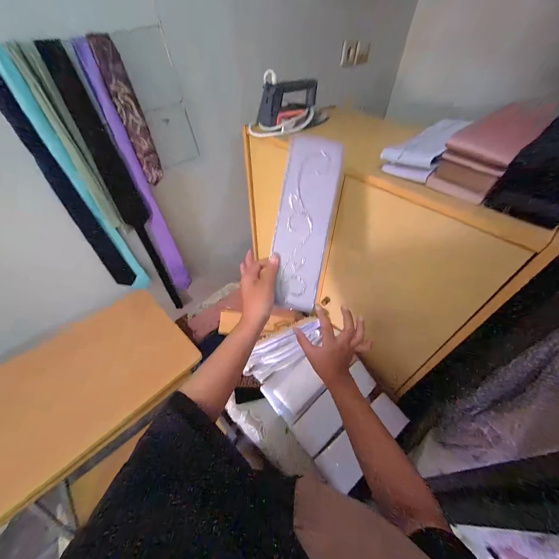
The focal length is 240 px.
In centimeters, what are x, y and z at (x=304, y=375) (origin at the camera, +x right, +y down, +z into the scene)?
(7.4, 28.6, 71.7)

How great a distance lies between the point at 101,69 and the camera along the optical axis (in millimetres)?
621

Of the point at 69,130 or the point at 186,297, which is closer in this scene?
the point at 69,130

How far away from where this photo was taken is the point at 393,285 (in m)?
0.76

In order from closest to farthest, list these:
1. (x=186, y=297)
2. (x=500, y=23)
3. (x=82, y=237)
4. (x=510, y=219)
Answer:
(x=510, y=219) → (x=500, y=23) → (x=82, y=237) → (x=186, y=297)

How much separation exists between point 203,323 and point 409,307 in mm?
730

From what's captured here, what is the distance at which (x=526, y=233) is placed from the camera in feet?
1.17

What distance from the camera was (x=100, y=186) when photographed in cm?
77.8

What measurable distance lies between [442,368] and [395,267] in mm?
299

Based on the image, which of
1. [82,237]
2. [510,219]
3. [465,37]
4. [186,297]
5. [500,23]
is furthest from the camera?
[186,297]

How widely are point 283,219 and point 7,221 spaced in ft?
2.09

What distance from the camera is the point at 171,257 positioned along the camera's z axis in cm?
109.2

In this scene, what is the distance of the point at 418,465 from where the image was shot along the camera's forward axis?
24.79 inches

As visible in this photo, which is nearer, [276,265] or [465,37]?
[276,265]

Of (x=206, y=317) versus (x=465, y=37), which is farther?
(x=206, y=317)

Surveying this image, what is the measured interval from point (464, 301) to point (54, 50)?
1.15 meters

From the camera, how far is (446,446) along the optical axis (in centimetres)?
58.0

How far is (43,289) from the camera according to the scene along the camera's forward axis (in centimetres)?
72.1

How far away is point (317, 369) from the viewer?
1.419 feet

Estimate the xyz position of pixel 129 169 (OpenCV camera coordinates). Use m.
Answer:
(-0.490, -0.360, 0.790)

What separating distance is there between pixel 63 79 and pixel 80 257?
0.50m

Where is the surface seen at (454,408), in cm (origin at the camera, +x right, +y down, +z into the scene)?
(41.9, 30.9, 57.8)

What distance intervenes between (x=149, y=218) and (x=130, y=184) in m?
0.13
